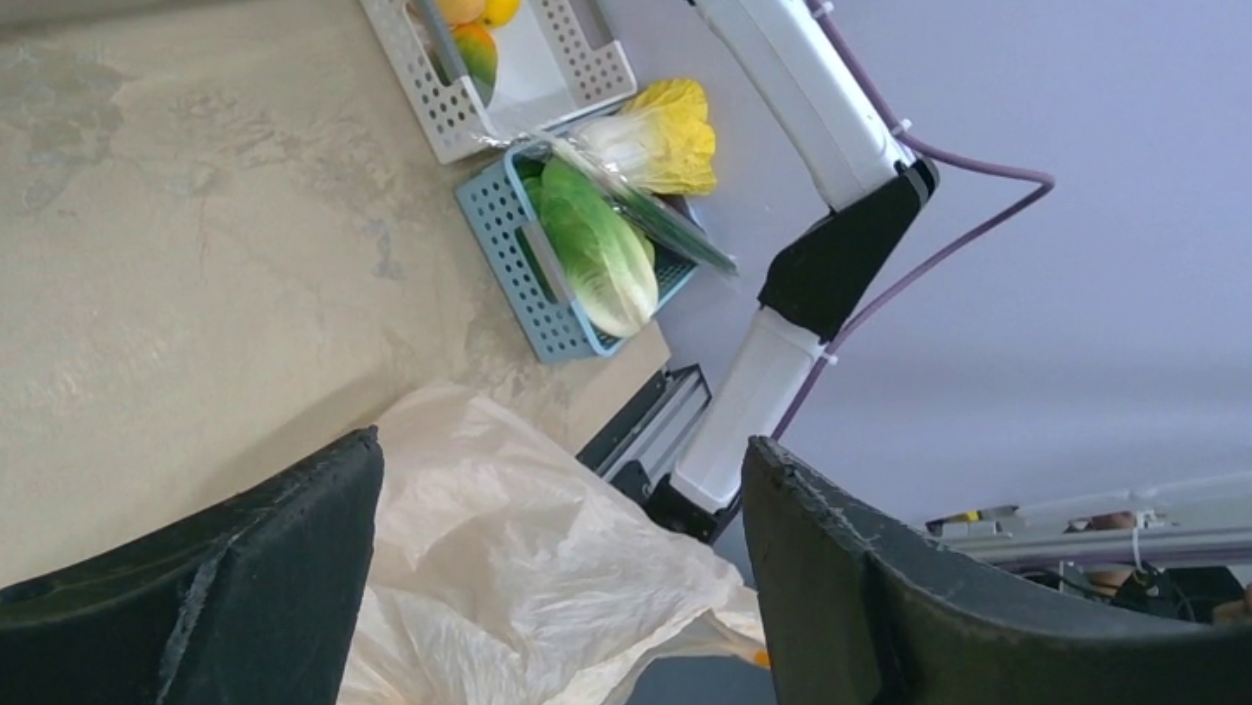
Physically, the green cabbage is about 16.5 cm in length.
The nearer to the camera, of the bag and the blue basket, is the bag.
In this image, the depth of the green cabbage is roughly 66.3 cm.
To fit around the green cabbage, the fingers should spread 7.6 cm.
